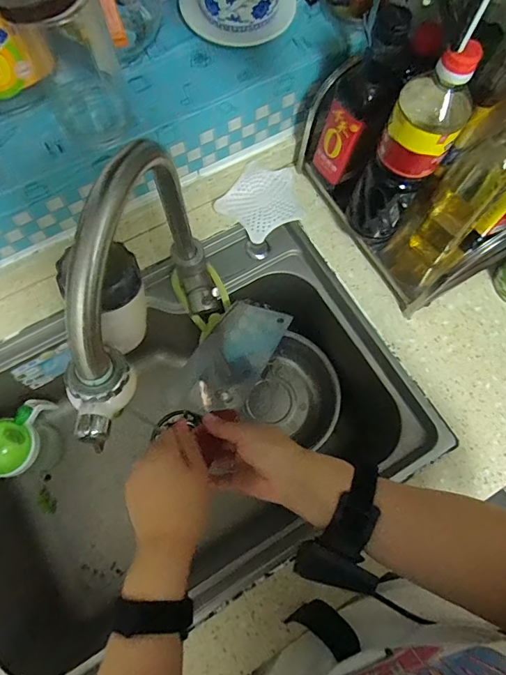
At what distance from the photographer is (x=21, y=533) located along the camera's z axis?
2.171 ft

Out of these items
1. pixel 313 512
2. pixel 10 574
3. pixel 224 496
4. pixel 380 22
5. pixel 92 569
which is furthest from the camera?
pixel 92 569

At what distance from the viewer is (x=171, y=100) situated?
0.537 m

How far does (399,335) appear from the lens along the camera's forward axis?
624 mm

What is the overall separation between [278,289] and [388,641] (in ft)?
1.625

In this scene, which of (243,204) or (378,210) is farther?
(243,204)

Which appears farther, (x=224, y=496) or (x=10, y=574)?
(x=10, y=574)

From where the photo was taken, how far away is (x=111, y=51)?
1.466ft

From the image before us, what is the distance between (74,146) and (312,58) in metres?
0.325

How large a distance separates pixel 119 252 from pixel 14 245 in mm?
304

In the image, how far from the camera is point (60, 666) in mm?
574

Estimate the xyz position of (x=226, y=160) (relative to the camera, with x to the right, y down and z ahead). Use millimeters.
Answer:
(-40, -260, 635)

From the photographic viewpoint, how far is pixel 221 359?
63.5cm

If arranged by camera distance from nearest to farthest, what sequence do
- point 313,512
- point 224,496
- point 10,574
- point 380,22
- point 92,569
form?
point 313,512 < point 380,22 < point 224,496 < point 10,574 < point 92,569

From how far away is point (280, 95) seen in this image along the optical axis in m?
0.588

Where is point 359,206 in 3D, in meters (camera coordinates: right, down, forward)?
(0.146, -0.179, 0.592)

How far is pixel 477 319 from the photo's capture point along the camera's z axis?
2.087 ft

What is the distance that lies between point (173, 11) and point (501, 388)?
2.194 feet

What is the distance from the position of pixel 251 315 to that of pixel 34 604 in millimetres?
510

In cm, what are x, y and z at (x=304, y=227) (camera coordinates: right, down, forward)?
(8.0, -17.1, 67.2)

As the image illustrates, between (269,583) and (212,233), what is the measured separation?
490 mm

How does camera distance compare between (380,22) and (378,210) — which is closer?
(380,22)

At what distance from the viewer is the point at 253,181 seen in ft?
2.232
